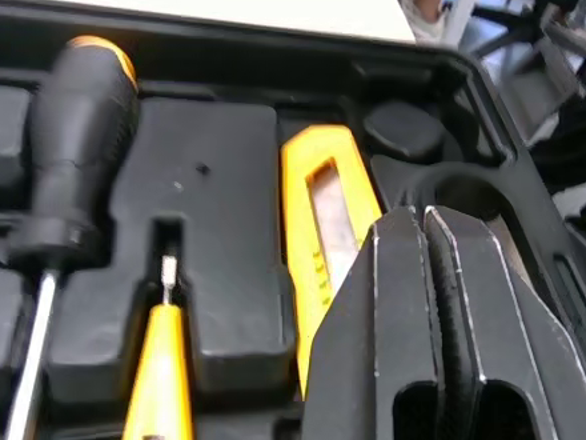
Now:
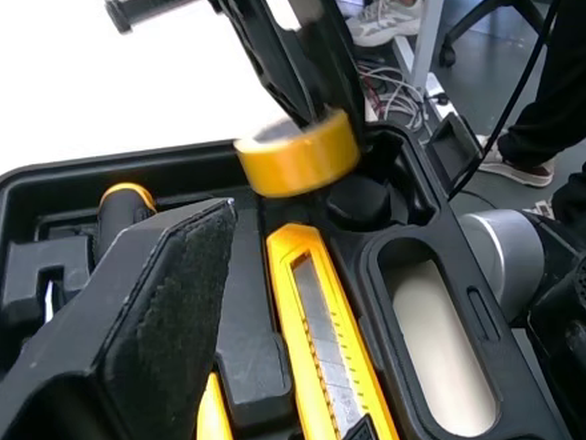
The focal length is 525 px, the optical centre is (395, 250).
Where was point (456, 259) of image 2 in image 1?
[536, 216]
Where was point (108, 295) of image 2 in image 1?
on the gripper
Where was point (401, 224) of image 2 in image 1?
[464, 163]
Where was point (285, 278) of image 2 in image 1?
[304, 193]
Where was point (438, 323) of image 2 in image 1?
hidden
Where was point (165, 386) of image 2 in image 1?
on the gripper
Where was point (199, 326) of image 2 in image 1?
on the gripper
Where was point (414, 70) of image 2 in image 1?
hidden
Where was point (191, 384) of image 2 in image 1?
on the gripper
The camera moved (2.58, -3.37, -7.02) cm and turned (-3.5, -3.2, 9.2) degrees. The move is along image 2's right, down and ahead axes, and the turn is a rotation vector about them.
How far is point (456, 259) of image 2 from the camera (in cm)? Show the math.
Match in image 1: (536, 216)
Lens distortion: small
Without the rotation = (536, 216) rotated by (3.5, 3.2, -9.2) degrees = (559, 158)
Parallax in x = 559 − 456 = 103 px
Pixels from centre = 559 − 395 = 164 px
Depth = (focal length × move right − pixels from centre × move ahead) ÷ parallax = (525 × 2.58 − 164 × (-7.02)) ÷ 103 = (1354.5 − (-1151.28)) ÷ 103 = 2505.78 ÷ 103 = 24.3 cm
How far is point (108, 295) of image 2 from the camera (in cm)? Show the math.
Match in image 1: it moves with the camera, so can't triangulate
Depth by eye ≈ 6.1 cm
